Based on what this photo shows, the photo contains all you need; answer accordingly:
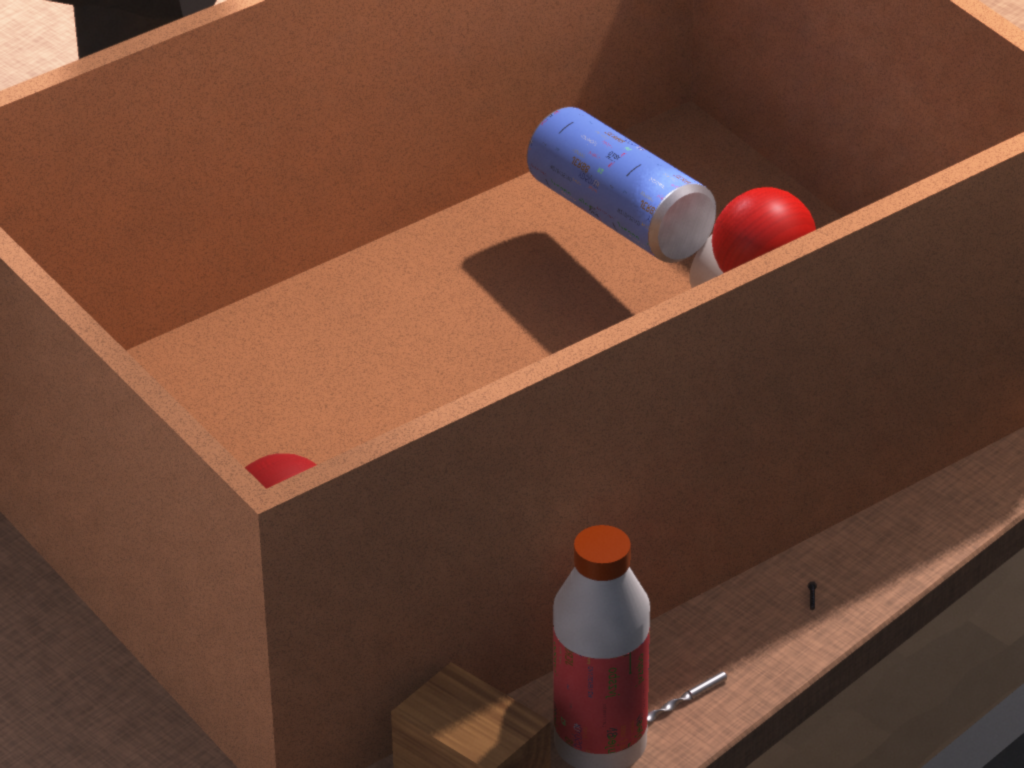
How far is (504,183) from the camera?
8.138 feet

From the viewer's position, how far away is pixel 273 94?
2.31 metres

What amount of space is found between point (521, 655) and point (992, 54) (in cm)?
46.9

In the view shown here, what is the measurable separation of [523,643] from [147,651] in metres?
0.21

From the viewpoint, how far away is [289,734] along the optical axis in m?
2.02

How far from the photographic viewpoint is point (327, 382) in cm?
232.6

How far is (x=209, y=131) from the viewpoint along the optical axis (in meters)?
2.29

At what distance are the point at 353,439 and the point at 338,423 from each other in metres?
0.02

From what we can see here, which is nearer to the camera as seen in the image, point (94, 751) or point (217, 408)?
point (94, 751)

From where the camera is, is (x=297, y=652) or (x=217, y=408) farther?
(x=217, y=408)

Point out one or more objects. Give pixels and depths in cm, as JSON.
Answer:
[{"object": "can", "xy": [621, 184], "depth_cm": 231.8}]

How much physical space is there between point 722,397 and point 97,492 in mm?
353

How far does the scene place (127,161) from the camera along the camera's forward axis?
226.6cm

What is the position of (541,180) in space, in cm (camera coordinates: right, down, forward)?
(1.9, -13.0, 238.6)

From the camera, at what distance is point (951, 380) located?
221.9 cm

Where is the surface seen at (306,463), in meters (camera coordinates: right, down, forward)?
(-0.119, 0.046, 2.168)

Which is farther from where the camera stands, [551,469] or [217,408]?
[217,408]

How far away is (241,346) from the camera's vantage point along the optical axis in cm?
235.3
